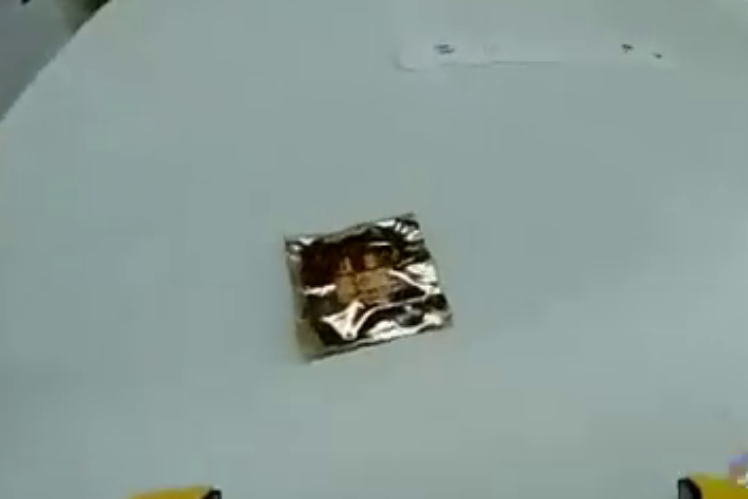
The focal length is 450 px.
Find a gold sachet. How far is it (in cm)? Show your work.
Pixel: (366, 286)
Edge pixels: (295, 300), (435, 269)
Apparent size = √((435 − 295)² + (300 − 269)²) = 143 px
Actual size ≈ 6.3 cm
Depth = focal length × actual size ÷ apparent size = 450 × 6.3 ÷ 143 = 19.8 cm
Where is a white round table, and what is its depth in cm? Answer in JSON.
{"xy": [552, 180], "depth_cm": 24.3}
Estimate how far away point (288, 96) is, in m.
0.283
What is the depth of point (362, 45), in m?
0.337
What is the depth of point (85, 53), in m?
0.369
